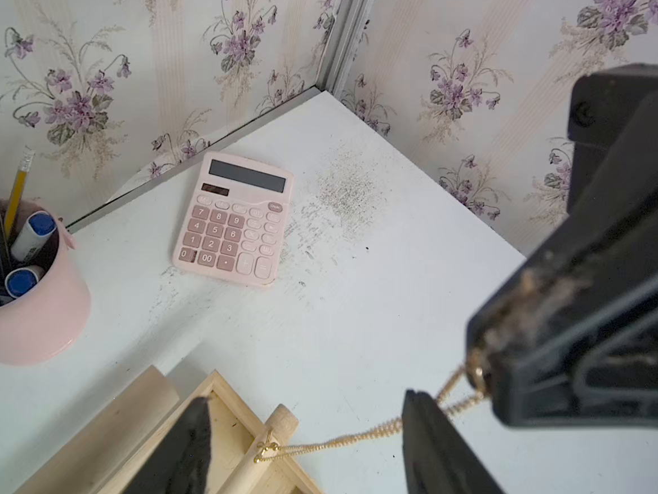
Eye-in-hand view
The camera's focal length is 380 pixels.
1. For a 0.2 m opening, is the pink calculator narrow enough? True or false?
True.
2. So how far away from us is the pink cup in this picture?
About 0.298 m.
3. Looking at this photo, what's the depth of the pink calculator?
0.451 m or so.
